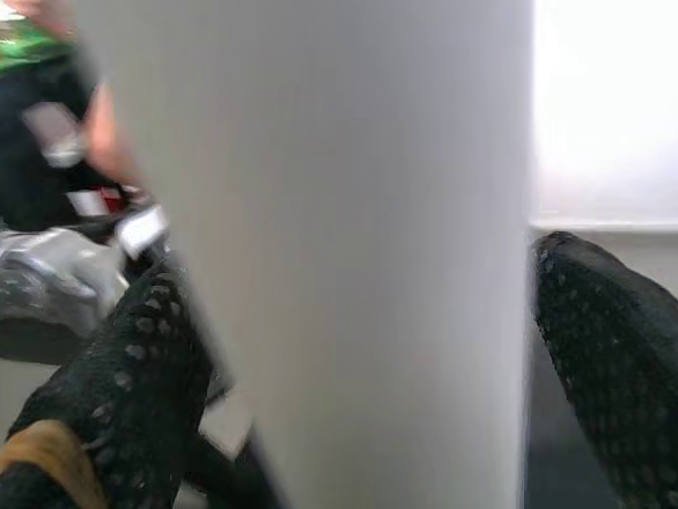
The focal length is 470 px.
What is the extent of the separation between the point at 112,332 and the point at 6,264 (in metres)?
0.31

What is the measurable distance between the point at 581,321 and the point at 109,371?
7.1 cm

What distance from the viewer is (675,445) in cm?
5.5

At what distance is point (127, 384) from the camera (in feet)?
0.20

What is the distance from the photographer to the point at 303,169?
47 millimetres

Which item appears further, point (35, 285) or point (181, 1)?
point (35, 285)

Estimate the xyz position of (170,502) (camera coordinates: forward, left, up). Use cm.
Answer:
(6.4, 2.3, -3.4)

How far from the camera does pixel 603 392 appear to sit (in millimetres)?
72

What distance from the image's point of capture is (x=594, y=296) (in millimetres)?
71

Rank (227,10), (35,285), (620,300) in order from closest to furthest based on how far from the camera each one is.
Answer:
(227,10), (620,300), (35,285)

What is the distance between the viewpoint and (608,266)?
7.2cm

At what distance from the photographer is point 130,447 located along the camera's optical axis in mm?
59

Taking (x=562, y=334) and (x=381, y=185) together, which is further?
(x=562, y=334)

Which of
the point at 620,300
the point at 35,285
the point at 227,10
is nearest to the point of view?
the point at 227,10

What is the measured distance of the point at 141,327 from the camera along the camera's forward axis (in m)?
0.07

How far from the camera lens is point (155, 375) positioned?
0.07 m

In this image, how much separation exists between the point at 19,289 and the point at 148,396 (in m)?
0.31

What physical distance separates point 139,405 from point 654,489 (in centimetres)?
6.8

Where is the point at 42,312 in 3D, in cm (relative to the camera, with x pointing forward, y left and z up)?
(31.9, 20.4, -4.0)

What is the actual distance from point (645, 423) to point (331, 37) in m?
0.06

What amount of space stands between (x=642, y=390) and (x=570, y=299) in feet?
0.06

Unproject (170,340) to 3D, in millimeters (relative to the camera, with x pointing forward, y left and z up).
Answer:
(69, 25, -13)

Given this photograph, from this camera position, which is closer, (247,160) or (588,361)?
(247,160)
